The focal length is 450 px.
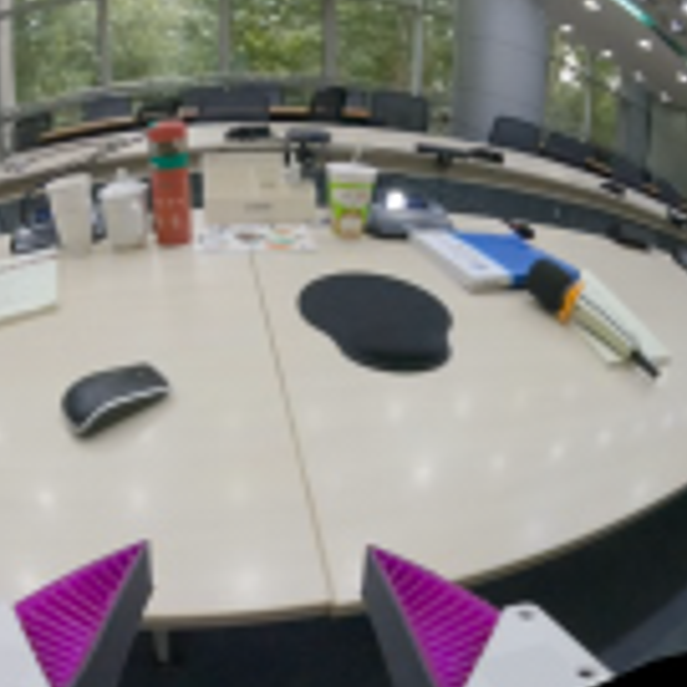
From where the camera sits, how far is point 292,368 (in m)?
0.473

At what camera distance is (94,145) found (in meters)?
1.899

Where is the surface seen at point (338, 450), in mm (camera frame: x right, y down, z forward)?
(-3, 93, 385)

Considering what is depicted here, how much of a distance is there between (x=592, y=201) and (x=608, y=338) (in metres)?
2.203

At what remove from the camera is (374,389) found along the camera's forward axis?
1.512 ft

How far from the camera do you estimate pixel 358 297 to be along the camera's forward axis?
61.8 cm

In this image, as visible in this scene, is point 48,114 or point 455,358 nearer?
point 455,358

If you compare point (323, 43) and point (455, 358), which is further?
point (323, 43)

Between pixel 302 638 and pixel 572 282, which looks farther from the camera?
pixel 302 638

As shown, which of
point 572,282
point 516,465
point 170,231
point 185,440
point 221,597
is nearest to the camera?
point 221,597

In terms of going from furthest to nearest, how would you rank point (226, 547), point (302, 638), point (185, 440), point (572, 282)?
point (302, 638)
point (572, 282)
point (185, 440)
point (226, 547)

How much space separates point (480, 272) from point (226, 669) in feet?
3.307

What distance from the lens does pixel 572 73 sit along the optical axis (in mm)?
5799

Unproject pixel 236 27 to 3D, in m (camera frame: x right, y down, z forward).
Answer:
(-1.045, -3.858, 4.246)

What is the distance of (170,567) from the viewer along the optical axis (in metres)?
0.264

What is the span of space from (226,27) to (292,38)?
82.2cm

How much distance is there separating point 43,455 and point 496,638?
38.8 centimetres

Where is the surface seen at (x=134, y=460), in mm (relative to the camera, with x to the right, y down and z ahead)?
(-175, 98, 339)

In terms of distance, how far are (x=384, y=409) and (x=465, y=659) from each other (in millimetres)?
353

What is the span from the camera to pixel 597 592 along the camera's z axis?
1049mm

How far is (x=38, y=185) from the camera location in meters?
1.518

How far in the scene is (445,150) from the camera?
1937mm

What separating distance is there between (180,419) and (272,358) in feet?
0.435
